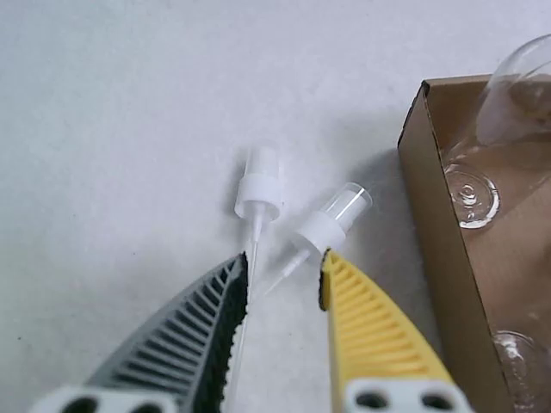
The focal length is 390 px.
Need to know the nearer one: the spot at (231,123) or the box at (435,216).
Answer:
the box at (435,216)
